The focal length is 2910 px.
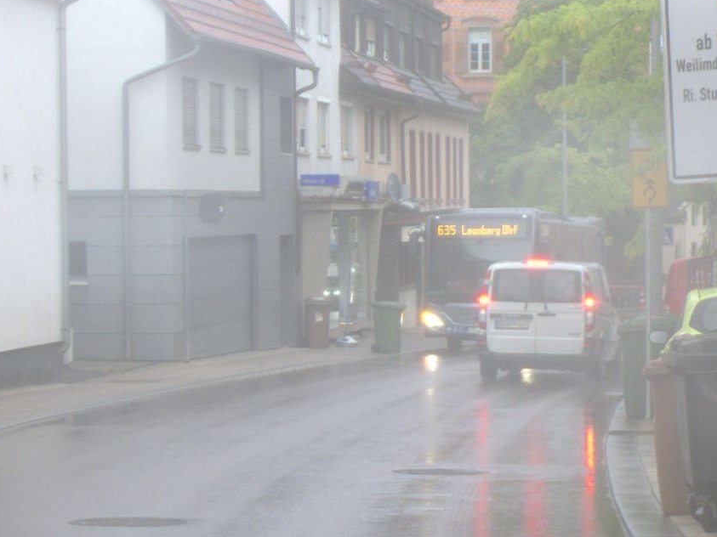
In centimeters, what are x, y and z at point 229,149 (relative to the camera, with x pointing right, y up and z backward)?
(-235, 217, -5319)

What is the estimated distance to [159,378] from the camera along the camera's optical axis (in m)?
44.2

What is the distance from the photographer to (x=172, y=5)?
165 feet

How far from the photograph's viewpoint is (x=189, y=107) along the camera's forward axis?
165ft

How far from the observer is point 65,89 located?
137 feet

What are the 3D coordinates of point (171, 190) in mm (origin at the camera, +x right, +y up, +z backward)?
(-3238, 1341, -50345)

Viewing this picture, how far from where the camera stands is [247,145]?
5532 cm

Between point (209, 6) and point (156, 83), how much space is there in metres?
1.77

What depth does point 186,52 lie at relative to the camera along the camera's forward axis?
50310mm

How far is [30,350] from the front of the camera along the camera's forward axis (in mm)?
39699

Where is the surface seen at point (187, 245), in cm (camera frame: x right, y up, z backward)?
(-296, 39, -5036)

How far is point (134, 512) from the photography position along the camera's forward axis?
64.0ft

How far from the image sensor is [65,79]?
41.6 m
